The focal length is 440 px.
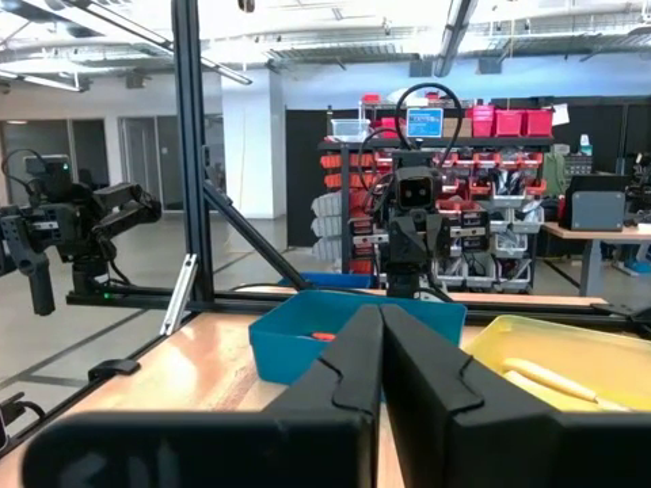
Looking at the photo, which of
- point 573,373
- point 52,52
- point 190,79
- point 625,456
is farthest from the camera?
point 52,52

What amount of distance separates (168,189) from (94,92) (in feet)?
4.446

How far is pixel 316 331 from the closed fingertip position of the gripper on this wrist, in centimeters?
61.7

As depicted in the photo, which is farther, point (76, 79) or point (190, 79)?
point (76, 79)

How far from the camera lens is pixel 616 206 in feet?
6.683

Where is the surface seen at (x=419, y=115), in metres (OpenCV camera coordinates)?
(0.484, -0.656, 2.229)

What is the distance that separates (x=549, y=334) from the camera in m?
0.542

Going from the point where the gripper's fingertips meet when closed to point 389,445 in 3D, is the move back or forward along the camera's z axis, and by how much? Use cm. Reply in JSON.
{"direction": "forward", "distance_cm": 30.9}

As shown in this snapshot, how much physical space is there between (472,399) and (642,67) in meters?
6.291

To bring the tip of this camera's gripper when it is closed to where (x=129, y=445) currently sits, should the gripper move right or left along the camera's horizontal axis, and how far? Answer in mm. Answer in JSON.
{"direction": "left", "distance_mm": 28}

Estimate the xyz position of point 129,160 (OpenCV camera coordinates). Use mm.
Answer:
(-2298, -977, 5149)

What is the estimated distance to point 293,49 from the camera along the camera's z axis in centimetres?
494.3

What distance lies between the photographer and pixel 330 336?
670 millimetres

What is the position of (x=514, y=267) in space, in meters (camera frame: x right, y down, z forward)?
(0.981, 0.124, 2.238)

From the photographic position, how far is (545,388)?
49.6 centimetres

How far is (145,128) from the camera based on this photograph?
16.760 feet

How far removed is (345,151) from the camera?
262.3 centimetres

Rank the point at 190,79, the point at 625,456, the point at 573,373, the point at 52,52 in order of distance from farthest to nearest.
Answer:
the point at 52,52 → the point at 190,79 → the point at 573,373 → the point at 625,456

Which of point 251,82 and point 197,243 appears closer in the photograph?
point 197,243

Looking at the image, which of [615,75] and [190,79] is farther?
[615,75]

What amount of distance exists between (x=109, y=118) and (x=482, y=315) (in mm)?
5378

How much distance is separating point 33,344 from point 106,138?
10.241 feet

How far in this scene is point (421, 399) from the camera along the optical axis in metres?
0.070

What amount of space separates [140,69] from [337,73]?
88.52 inches

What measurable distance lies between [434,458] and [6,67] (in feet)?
20.169

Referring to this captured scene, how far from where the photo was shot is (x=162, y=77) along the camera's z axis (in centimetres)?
499.6

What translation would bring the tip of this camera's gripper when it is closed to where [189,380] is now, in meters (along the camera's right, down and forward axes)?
(-0.185, 0.154, 0.444)
